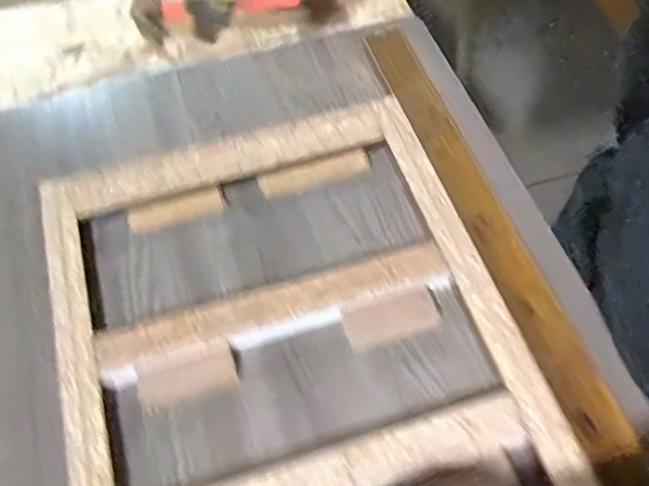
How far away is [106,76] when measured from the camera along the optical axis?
711 millimetres

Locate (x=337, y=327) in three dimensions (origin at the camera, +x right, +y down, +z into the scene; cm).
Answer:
(1.1, 7.3, 54.5)

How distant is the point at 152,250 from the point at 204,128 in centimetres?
16.7

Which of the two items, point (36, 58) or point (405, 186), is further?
point (36, 58)

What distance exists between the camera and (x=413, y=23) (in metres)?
0.751

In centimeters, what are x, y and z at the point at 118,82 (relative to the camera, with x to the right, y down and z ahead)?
(-23.8, -18.6, 71.3)

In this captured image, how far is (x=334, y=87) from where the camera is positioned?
705 mm

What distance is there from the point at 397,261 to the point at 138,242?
245mm

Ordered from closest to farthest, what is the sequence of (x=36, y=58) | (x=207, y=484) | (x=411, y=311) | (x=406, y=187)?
(x=207, y=484)
(x=411, y=311)
(x=406, y=187)
(x=36, y=58)

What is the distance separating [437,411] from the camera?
1.632ft

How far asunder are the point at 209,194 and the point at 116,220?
99 millimetres

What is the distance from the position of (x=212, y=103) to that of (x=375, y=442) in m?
0.412

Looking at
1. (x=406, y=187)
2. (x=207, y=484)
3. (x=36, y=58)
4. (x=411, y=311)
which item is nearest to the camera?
(x=207, y=484)

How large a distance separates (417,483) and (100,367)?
26.5 cm

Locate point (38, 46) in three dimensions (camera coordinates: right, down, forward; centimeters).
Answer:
(-35.2, -24.2, 75.8)

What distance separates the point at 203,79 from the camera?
70.2cm

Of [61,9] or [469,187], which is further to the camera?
[61,9]

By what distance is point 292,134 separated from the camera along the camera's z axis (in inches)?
24.52

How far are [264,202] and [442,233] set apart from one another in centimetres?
17.4

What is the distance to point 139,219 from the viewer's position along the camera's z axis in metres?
0.592

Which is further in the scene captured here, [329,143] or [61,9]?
[61,9]

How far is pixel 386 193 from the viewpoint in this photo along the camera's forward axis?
61.0 cm

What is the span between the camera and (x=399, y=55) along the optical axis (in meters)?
0.729
